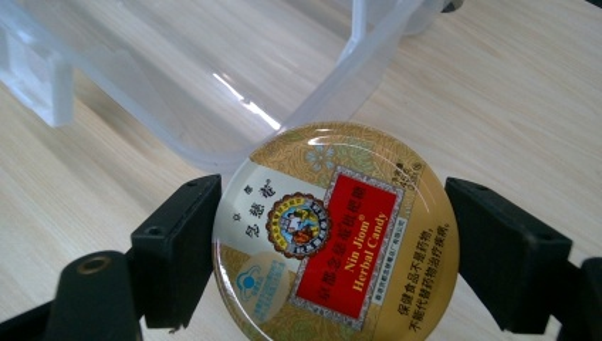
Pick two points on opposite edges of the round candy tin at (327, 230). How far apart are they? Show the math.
True size ≈ 5.8 cm
Edge pixels: (215, 230), (456, 230)
Size in the image = 456 − 215 = 241 px
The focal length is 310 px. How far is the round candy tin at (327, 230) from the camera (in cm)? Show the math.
Depth = focal length × true size ÷ size in the image = 310 × 5.8 ÷ 241 = 7.5 cm
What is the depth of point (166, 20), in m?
0.28
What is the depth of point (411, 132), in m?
0.25
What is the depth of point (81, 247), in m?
0.21
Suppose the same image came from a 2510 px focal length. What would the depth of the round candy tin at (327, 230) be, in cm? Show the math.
Depth = focal length × true size ÷ size in the image = 2510 × 5.8 ÷ 241 = 60.4 cm
